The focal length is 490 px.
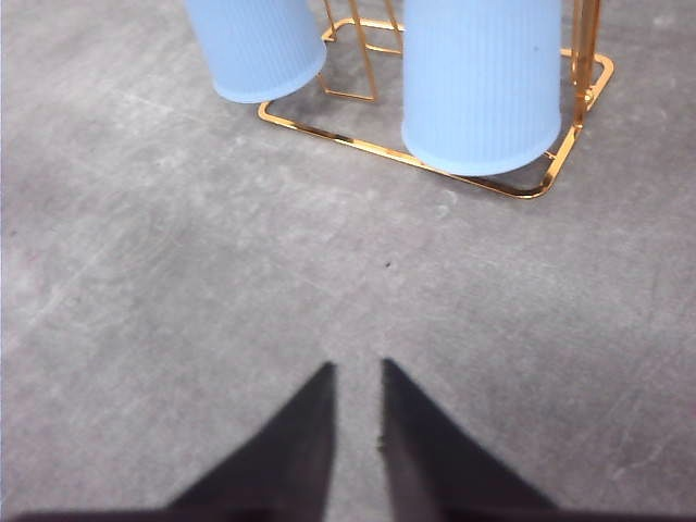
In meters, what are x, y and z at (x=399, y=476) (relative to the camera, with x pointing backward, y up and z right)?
(-0.093, -0.041, 0.008)

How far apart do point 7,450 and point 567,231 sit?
1.086ft

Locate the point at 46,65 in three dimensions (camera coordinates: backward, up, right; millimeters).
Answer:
(-534, 210, -337)

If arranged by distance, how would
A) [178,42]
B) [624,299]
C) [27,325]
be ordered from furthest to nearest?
[178,42] → [27,325] → [624,299]

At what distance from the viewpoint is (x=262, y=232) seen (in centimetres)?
31.8

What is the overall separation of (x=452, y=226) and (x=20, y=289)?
0.982 ft

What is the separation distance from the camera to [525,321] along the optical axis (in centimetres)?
24.1

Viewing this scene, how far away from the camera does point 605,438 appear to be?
20.5 centimetres

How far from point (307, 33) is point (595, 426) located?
0.896ft

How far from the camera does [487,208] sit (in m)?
0.285

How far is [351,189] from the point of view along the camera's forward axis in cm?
32.0

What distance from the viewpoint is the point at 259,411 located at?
250mm

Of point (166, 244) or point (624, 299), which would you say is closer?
point (624, 299)

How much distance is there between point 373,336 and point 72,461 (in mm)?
172

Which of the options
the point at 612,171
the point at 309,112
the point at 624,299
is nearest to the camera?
the point at 624,299

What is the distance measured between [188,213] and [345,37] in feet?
0.665

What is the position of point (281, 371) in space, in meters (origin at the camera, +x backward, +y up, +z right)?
(-0.260, -0.059, -0.040)

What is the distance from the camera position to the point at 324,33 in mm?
430

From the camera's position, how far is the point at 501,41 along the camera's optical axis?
0.204 metres

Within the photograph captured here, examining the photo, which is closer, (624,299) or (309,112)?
(624,299)

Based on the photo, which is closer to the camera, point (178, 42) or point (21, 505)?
point (21, 505)

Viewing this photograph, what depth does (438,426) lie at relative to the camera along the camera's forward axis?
0.296 ft

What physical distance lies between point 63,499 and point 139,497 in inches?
1.75
